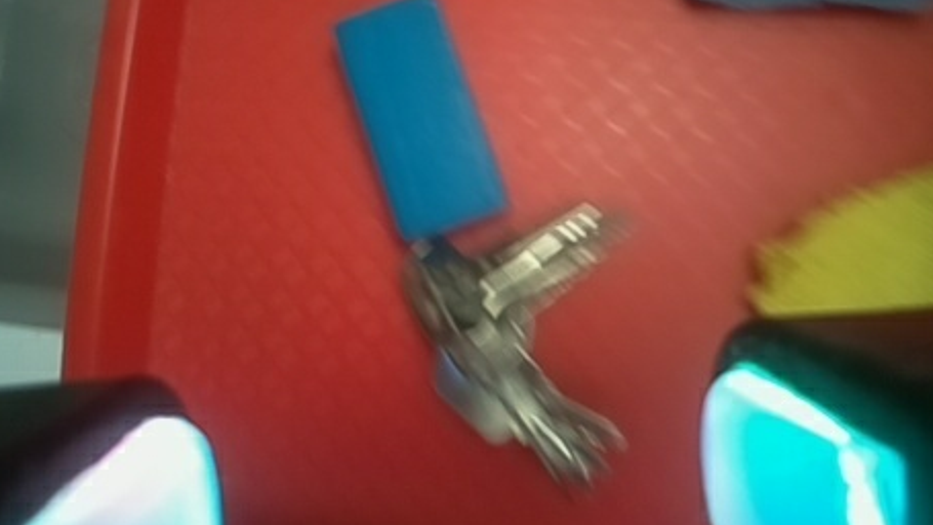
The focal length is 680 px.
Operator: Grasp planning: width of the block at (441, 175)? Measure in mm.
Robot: It measures about 29mm.
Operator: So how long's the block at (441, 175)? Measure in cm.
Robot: I make the block at (441, 175) about 6.2cm.
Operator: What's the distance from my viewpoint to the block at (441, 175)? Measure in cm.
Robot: Looks like 17.6cm.
